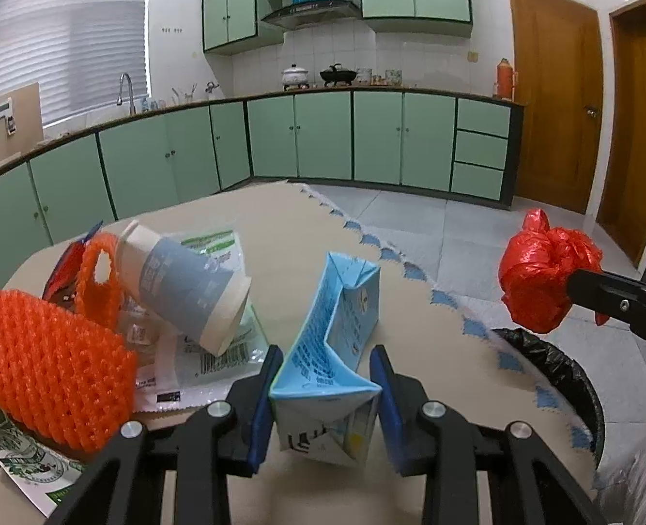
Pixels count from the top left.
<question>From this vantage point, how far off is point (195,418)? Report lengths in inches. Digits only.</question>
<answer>2.6</answer>
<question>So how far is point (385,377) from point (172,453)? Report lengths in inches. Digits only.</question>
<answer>2.7</answer>
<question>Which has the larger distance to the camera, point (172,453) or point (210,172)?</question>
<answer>point (210,172)</answer>
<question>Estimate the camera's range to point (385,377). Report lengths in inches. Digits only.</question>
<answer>3.5</answer>
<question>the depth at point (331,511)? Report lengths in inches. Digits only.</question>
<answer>3.6</answer>
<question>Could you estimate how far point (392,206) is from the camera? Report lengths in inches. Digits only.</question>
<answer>73.5</answer>
